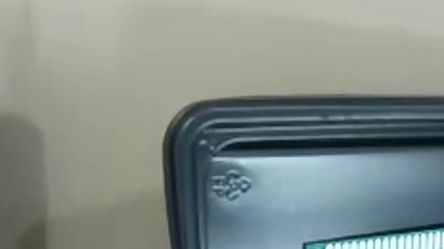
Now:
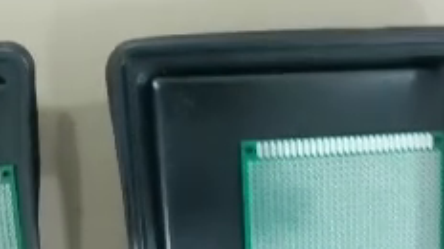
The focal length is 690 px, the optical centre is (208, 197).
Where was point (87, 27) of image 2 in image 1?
[64, 16]
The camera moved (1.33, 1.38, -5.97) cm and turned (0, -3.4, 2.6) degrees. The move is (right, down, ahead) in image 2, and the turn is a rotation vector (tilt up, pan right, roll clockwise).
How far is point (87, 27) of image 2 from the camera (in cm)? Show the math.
In image 1: (64, 16)
Lens distortion: too large to triangulate
Depth by eye ≈ 24.4 cm
